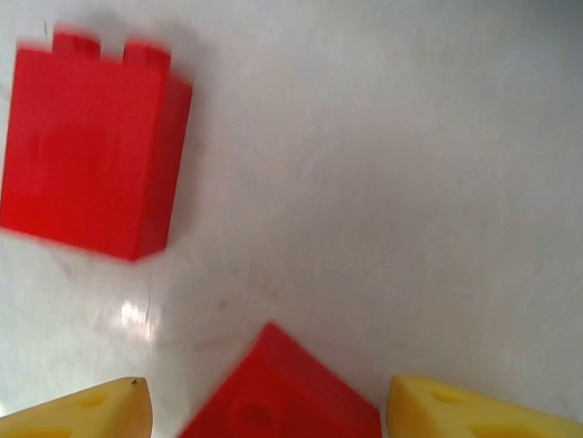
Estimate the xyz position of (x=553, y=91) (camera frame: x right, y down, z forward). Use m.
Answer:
(0.048, -0.024, 0.085)

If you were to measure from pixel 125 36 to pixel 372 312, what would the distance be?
0.080m

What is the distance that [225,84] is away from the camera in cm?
9.3

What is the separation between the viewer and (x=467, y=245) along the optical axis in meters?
0.089

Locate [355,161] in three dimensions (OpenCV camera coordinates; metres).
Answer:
(0.013, -0.012, 0.091)

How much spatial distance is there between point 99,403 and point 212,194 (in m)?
0.047

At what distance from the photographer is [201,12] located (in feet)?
0.302

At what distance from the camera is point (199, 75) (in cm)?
9.3

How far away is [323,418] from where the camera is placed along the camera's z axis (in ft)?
0.248

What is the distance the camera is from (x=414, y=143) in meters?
0.089

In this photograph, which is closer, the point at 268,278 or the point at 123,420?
the point at 123,420

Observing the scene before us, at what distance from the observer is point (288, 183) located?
9.3 cm

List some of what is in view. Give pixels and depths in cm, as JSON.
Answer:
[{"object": "skewed red brick", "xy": [277, 425], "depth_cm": 7.5}]

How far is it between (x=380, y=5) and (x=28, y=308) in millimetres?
106

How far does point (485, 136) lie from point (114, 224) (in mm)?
73

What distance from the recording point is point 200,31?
92 mm
